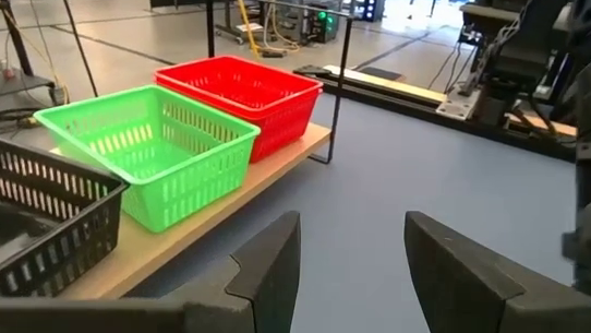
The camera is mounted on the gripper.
The depth of pixel column 590, row 258 is 0.152 metres.
The depth of pixel column 439, row 199 is 0.418 metres.
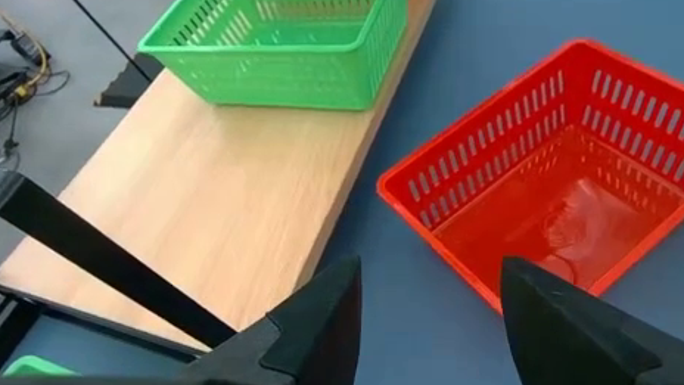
The depth of pixel column 9, row 80 is 2.725 metres.
The depth of pixel column 239, row 189 is 0.290 metres.
